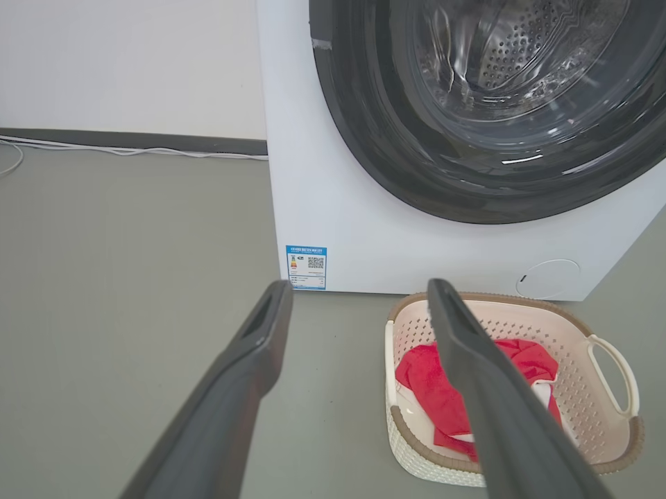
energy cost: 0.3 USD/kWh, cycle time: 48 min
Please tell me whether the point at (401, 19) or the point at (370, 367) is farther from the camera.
The point at (370, 367).
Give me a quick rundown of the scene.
A white front-loading washing machine with a dark door ring stands on a plain grey-green floor. In front of it is a cream basket with tan trim holding red and white fabric. Two grey gripper fingers reach in from the bottom, and a white cable runs along the wall at the left.
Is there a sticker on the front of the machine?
Yes, there's a blue and white sticker near its lower left corner.
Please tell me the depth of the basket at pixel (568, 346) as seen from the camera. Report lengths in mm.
463 mm.
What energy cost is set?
The energy cost is set to 0.3 USD/kWh.
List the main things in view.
Washing machine, laundry basket, red and white fabric, white cable, gripper fingers.
